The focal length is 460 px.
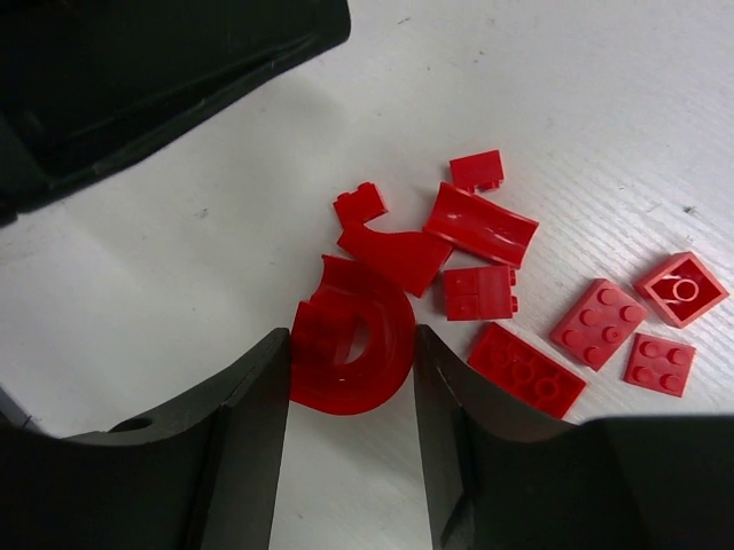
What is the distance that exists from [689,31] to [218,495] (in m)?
0.176

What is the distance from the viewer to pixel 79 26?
6.6cm

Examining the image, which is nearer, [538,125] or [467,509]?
[467,509]

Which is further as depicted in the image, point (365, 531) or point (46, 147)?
point (365, 531)

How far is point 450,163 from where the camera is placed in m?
0.147

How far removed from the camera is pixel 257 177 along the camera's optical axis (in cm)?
16.6

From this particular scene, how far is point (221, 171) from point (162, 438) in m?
0.127

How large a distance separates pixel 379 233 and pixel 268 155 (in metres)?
0.053

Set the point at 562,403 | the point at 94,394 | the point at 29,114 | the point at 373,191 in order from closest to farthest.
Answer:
1. the point at 29,114
2. the point at 562,403
3. the point at 373,191
4. the point at 94,394

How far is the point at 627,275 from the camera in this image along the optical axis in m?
0.140

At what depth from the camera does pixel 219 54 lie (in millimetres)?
82

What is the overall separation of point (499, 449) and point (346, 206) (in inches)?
4.45

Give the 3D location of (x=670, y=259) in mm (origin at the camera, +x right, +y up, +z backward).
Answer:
(89, 6, -133)

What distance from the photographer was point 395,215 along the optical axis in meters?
0.155

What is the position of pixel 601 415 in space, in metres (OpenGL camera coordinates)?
(0.073, -0.043, -0.142)

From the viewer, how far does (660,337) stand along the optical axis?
138mm

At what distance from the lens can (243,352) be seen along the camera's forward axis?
0.549 feet

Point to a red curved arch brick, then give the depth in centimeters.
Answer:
(356, 350), 15.1 centimeters
